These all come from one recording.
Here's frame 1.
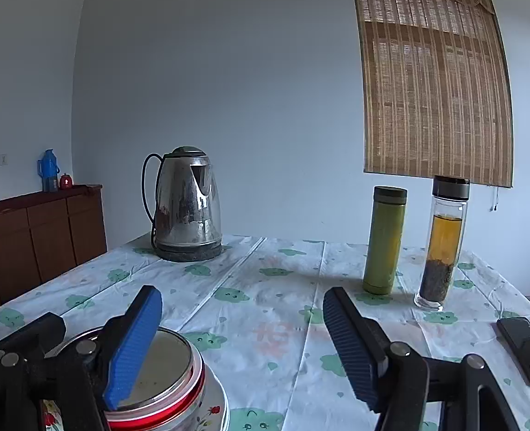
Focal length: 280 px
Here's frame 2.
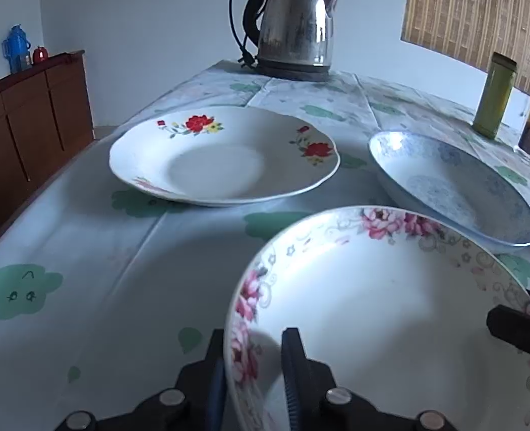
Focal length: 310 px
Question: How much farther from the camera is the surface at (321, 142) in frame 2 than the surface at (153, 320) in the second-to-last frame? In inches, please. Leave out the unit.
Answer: 5.8

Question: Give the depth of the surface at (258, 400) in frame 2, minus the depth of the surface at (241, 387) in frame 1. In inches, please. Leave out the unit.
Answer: -6.2

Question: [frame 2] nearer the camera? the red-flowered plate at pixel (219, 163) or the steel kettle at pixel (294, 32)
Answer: red-flowered plate

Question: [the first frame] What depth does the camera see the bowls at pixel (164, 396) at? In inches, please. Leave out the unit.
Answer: 5.4

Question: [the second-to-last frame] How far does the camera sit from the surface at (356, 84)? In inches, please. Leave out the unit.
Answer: 62.3

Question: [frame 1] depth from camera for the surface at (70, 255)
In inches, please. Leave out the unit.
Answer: 74.7

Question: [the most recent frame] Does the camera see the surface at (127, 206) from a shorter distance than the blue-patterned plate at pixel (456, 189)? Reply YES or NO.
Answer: YES

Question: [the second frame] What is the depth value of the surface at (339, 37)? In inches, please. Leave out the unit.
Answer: 61.4

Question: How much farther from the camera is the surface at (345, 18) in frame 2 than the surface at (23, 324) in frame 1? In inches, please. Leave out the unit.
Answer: 47.2

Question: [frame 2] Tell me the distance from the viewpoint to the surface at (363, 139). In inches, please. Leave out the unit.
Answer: 13.4

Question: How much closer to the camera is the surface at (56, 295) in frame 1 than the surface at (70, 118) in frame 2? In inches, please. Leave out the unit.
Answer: 57.8

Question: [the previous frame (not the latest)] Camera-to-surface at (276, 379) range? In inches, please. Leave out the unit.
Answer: 10.7

